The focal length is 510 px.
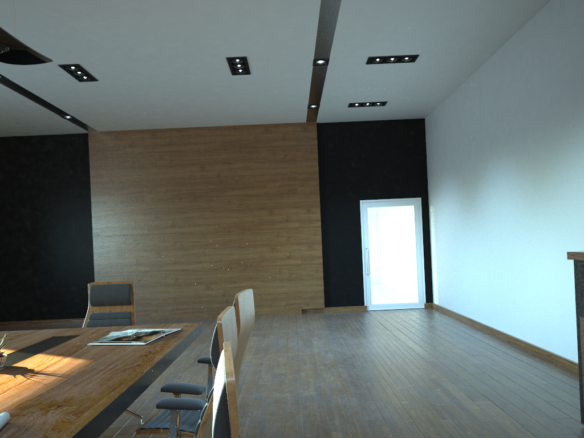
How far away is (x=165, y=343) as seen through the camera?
10.3 ft

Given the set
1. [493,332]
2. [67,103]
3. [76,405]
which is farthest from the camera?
[67,103]

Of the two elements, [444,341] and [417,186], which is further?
[417,186]

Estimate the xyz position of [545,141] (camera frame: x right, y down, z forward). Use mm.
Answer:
(2674, -1061, 5328)

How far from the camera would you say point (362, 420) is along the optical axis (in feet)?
12.7

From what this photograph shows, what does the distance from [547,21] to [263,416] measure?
476cm

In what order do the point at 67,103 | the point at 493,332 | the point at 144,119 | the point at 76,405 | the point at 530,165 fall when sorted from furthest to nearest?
the point at 144,119
the point at 67,103
the point at 493,332
the point at 530,165
the point at 76,405

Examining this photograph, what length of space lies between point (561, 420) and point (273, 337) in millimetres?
4372

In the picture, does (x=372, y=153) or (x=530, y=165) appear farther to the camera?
(x=372, y=153)

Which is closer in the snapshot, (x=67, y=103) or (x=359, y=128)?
(x=67, y=103)

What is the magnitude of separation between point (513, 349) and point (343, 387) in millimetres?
2480

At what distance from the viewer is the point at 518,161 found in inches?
235

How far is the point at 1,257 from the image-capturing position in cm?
988

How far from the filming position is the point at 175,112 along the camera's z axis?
28.4ft

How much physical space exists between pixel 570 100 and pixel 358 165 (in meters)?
5.25

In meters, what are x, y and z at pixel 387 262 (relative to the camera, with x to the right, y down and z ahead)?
(1.88, 0.39, 9.92)

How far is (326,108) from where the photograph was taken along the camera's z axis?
886cm

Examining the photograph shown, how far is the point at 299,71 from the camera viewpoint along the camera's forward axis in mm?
6858

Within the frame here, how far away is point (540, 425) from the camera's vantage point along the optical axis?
3621 mm

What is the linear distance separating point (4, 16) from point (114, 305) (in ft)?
10.1

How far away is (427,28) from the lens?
564cm

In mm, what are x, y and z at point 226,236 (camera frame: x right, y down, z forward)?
(-1265, -115, 9785)

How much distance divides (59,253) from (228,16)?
6.64m
